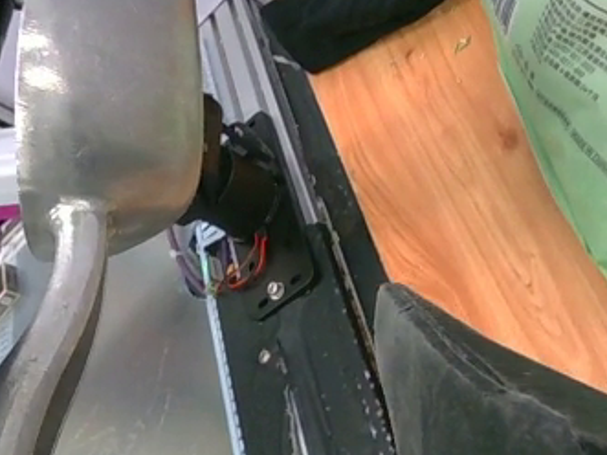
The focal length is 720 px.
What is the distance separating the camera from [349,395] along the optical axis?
19.15 inches

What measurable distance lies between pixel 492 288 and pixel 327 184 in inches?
7.33

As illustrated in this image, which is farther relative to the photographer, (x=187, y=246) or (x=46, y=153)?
(x=187, y=246)

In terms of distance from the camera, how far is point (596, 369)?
0.388 meters

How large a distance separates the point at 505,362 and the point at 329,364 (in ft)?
1.347

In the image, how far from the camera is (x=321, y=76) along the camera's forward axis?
0.634 meters

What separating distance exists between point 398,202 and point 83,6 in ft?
1.257

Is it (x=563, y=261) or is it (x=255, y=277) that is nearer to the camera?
(x=563, y=261)

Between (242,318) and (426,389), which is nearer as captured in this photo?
(426,389)

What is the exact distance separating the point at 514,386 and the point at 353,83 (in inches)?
20.76

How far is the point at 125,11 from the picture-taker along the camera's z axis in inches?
6.38

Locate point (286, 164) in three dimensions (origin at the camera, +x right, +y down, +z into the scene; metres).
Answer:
(-0.016, -0.055, 0.620)

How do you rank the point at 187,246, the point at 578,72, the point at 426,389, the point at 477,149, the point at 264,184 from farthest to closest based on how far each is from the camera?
1. the point at 187,246
2. the point at 264,184
3. the point at 477,149
4. the point at 578,72
5. the point at 426,389

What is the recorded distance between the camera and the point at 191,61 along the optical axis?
0.172 metres

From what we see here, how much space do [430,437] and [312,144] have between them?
0.524 metres

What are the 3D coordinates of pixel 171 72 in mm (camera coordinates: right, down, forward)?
(-31, -37, 165)

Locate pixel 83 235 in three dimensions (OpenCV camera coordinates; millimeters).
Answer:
(-47, 2, 149)

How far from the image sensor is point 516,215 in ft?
1.488

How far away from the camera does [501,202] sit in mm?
464

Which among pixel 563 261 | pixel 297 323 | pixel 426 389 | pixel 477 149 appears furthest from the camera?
pixel 297 323

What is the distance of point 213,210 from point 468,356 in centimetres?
45.6

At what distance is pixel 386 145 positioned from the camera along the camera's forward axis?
550 mm

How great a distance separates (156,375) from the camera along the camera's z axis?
24.97 inches
